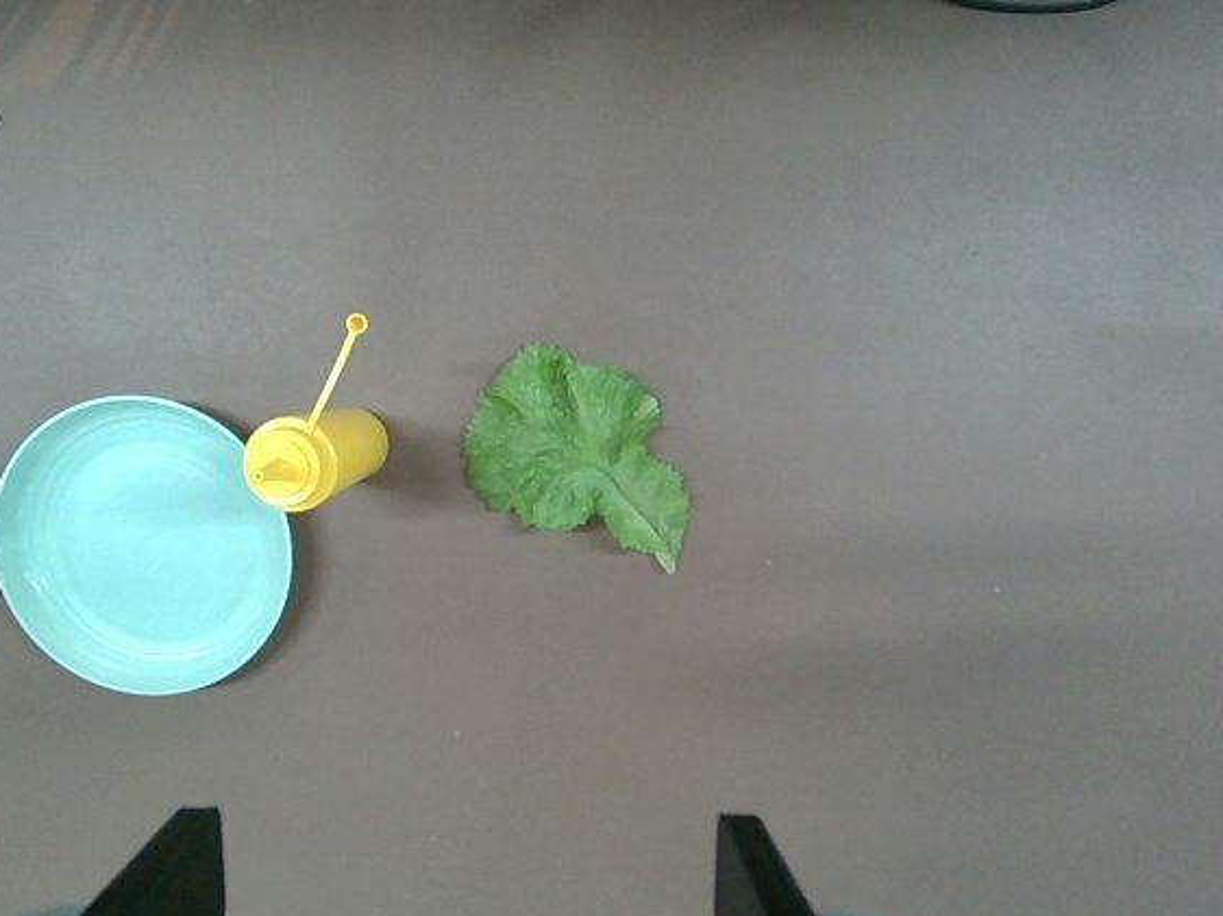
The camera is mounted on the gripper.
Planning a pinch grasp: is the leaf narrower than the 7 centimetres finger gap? No.
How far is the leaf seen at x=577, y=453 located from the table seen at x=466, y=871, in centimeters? They're about 31.1 centimetres apart.
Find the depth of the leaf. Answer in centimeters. Roughly 54.5 centimetres.
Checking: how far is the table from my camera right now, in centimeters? Depth: 60.5 centimetres.
